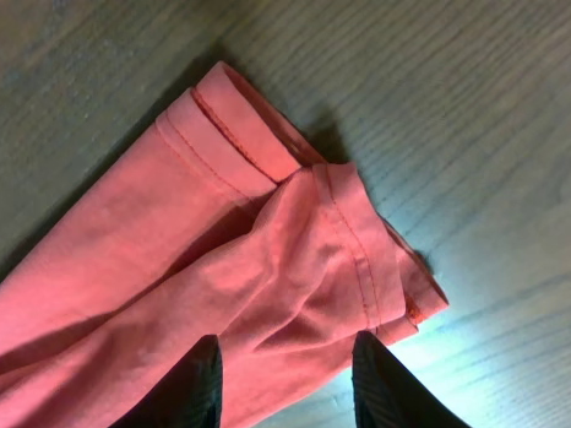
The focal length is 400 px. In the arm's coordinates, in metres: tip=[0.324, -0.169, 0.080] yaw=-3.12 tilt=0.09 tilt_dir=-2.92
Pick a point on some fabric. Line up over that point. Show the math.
Fabric: at (227, 240)
Going straight down, the gripper lands at: (269, 231)
Gap right in the picture ≈ -0.018 m
Gap up in the picture ≈ -0.009 m
Picture right, in the arm's axes = (cos(yaw), sin(yaw)) = (cos(-3.12), sin(-3.12)) = (-1.000, -0.022)
Picture up, in the arm's axes = (-sin(yaw), cos(yaw)) = (0.022, -1.000)
Move = gap right × picture right + gap up × picture up = -0.018 × (-1.000, -0.022) + (-0.009) × (0.022, -1.000) = (0.018, 0.009) m
New position = tip + move = (0.324, -0.169) + (0.018, 0.009) = (0.342, -0.160) m
Length of the move = √(0.018² + 0.009²) = 0.02012 m
Lined up before the move (within 0.02 m)? 0.02012 ≥ 0.02, so no
